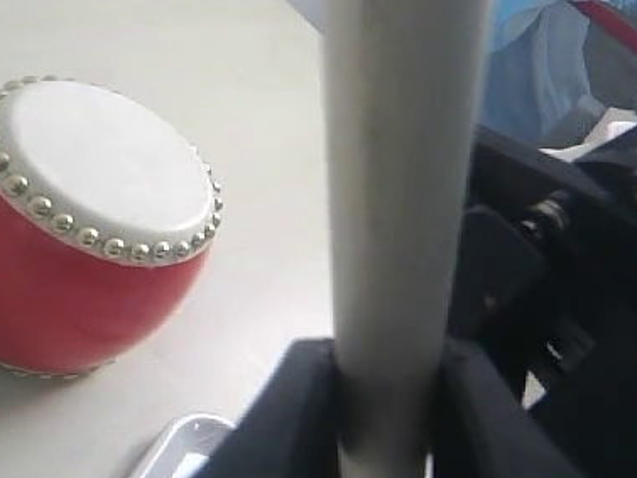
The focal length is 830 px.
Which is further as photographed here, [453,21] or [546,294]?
[546,294]

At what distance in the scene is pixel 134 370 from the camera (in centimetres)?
47.4

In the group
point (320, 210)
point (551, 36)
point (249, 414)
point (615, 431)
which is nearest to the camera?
point (249, 414)

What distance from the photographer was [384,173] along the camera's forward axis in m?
0.08

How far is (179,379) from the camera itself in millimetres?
489

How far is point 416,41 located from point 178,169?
37.8 cm

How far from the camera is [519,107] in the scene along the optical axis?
84.63 inches

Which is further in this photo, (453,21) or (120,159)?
(120,159)

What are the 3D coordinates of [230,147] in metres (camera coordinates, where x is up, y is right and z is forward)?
(0.076, -0.073, 0.697)

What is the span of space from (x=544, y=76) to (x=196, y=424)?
1832 millimetres

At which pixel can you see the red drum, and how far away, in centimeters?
(53, 269), 37.4 centimeters

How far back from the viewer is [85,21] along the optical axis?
2.307 ft

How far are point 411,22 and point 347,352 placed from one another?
0.05m

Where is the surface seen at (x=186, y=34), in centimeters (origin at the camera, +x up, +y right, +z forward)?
(19.5, -12.5, 79.3)

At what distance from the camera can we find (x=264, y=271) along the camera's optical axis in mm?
606

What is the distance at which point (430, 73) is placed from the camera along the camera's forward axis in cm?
6.9

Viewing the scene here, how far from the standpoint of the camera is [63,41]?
66.4cm

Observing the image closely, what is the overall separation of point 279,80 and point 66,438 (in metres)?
0.50
